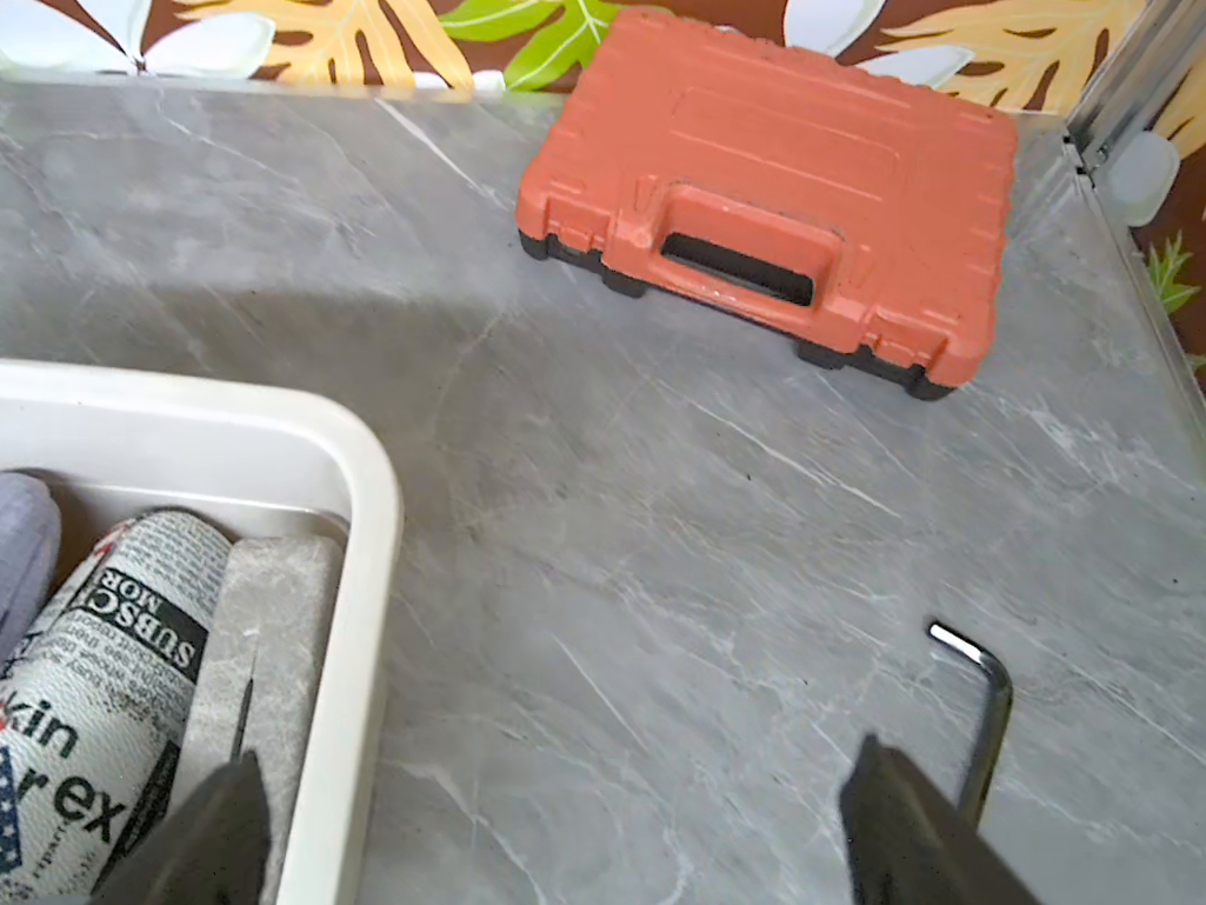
In a top-bottom mirrored copy of this photo, which side shows the storage box at column 261, row 458, right or left? Return JSON. -> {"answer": "left"}
If the camera pans left, does the storage box at column 261, row 458 leave the frame earlier or later than whatever is at the centre right now? Return JSON. -> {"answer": "later"}
